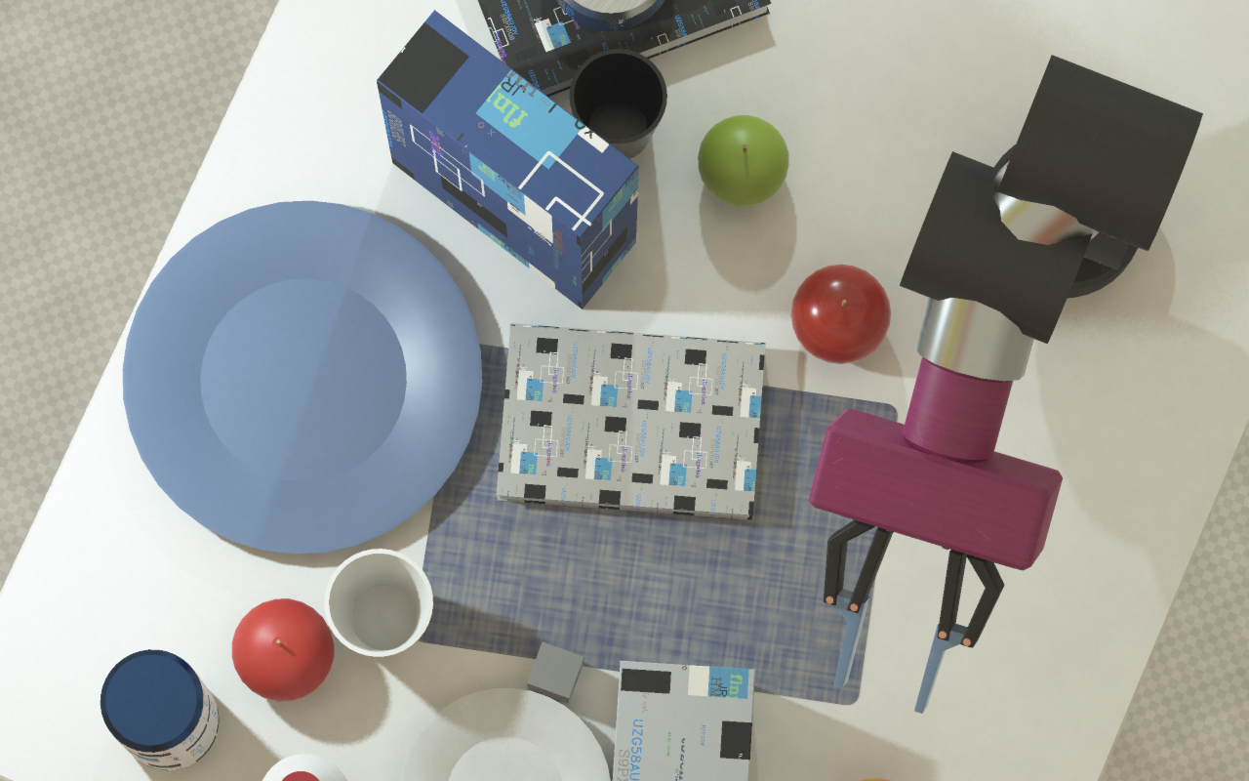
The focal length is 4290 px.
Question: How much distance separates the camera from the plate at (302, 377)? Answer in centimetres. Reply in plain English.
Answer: The camera is 290 cm from the plate at (302, 377).

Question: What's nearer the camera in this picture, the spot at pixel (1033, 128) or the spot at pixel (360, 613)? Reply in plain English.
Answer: Pretty sure it's the spot at pixel (1033, 128).

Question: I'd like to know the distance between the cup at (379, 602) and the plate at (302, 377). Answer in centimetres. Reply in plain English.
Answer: Estimated: 16 cm.

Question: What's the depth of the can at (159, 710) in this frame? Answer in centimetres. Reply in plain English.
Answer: Roughly 273 cm from the viewpoint.

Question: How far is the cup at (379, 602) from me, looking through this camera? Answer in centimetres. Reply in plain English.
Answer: 287 cm.

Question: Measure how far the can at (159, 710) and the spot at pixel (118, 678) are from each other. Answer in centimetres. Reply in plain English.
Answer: Approximately 3 cm.

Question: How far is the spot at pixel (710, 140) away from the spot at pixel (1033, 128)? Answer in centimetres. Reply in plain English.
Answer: Roughly 51 cm in a straight line.

